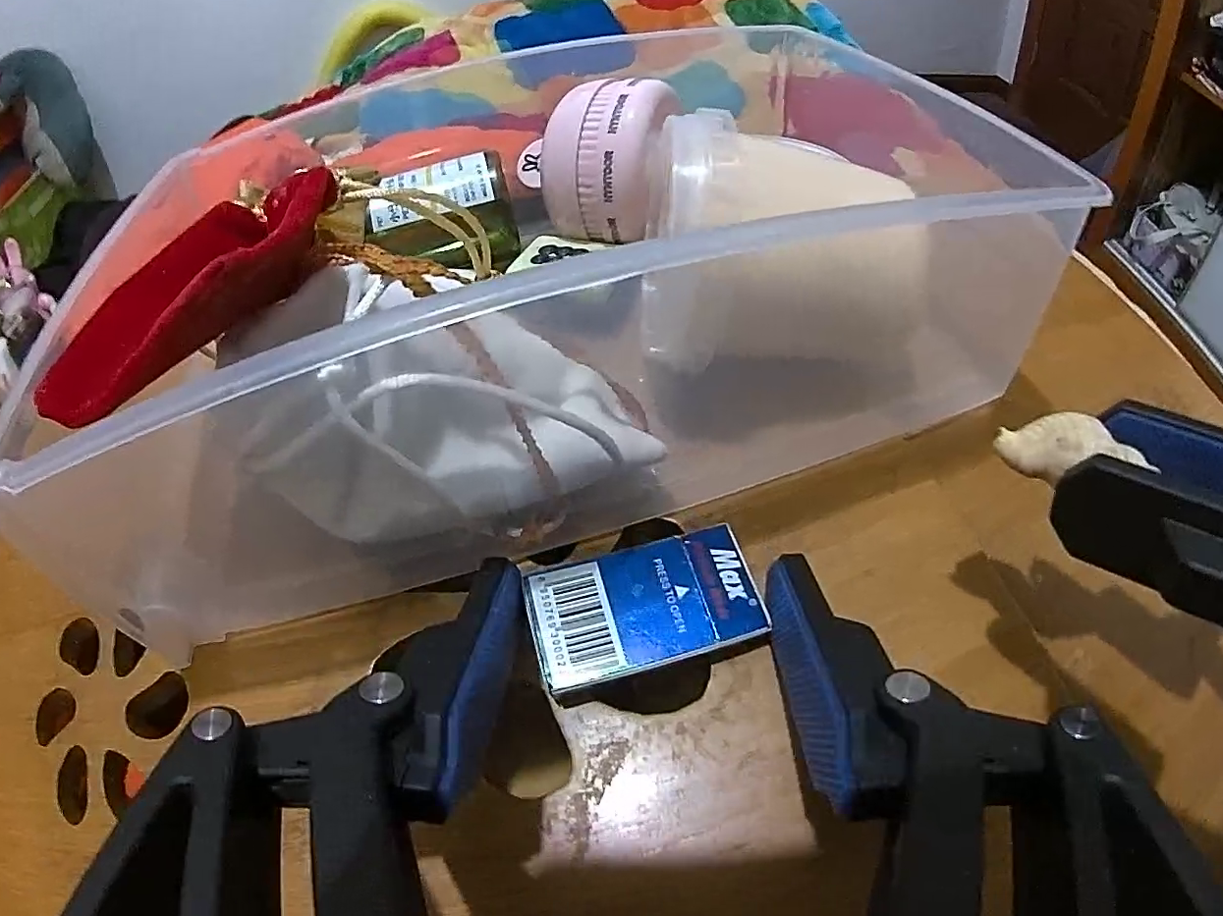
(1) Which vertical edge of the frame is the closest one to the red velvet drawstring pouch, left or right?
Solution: left
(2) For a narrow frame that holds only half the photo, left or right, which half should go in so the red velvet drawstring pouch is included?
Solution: left
